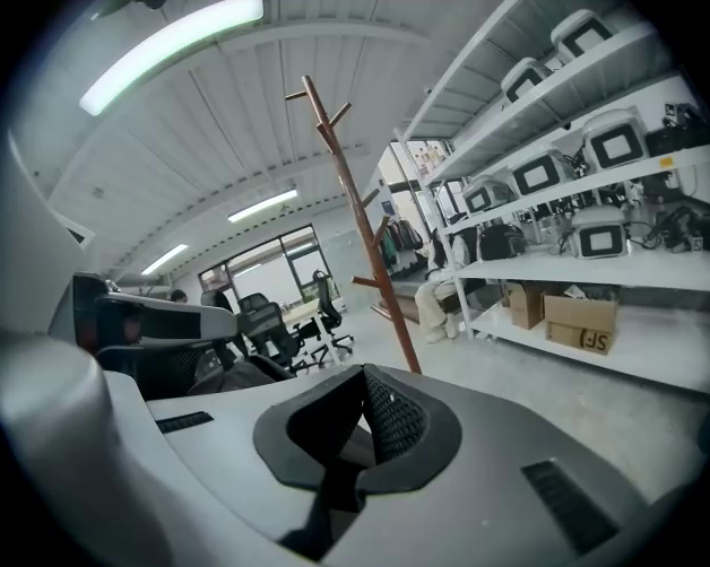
Query: What's the depth of the point at <319, 359> in this frame?
Options: 2.04 metres | 1.25 metres | 0.76 metres
Result: 2.04 metres
Query: Which of the two, the point at <344, 250> or the point at <234, 217>, is further from the camera?
Options: the point at <344, 250> | the point at <234, 217>
Result: the point at <344, 250>
Query: How much farther from the camera is the point at <337, 322> than the point at <450, 148>?
Options: 0.84 metres | 1.31 metres
Result: 0.84 metres
